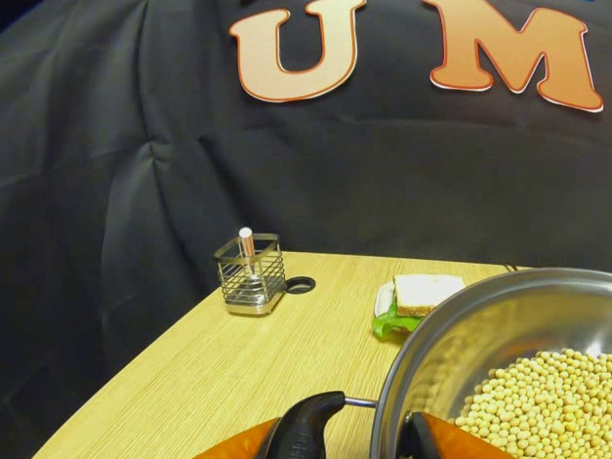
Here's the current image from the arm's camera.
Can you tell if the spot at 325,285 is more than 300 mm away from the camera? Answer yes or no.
Yes
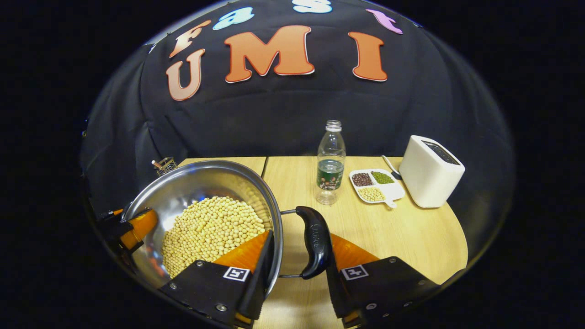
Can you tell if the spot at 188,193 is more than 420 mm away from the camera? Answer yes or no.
No
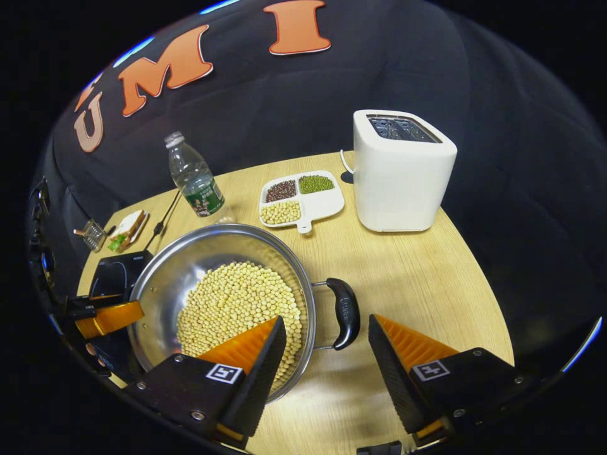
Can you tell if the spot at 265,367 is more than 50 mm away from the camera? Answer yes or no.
Yes
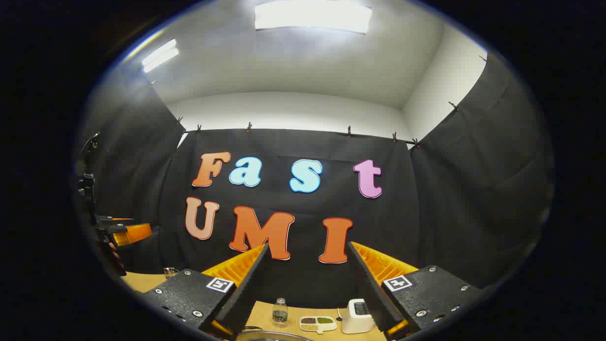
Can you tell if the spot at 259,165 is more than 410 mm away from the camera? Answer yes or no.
Yes
